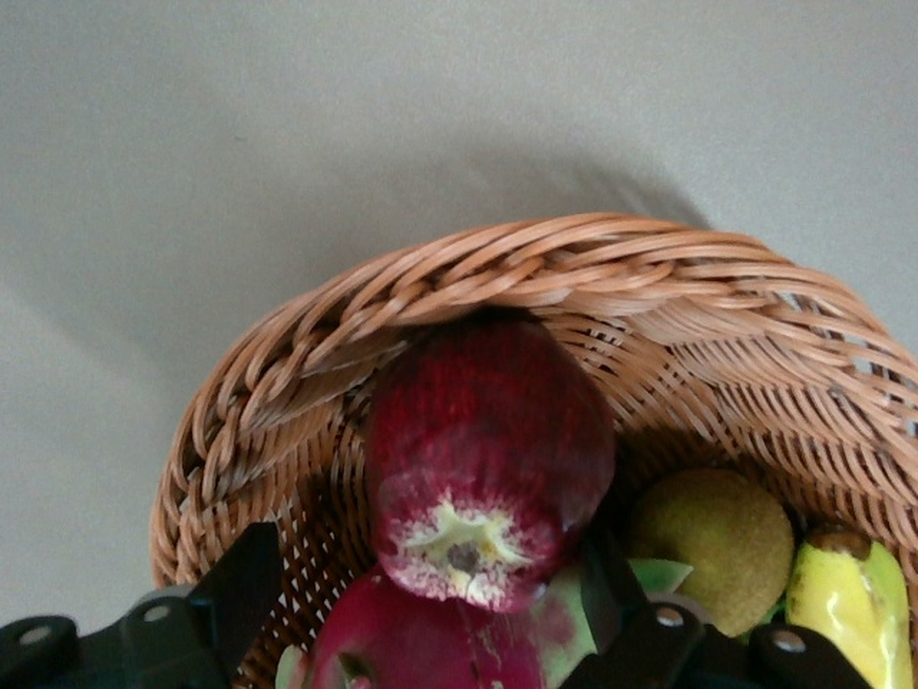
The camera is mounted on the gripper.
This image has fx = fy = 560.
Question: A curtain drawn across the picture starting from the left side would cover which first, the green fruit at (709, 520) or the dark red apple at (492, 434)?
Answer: The dark red apple.

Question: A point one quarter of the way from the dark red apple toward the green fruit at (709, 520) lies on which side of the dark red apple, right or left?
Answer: Right.

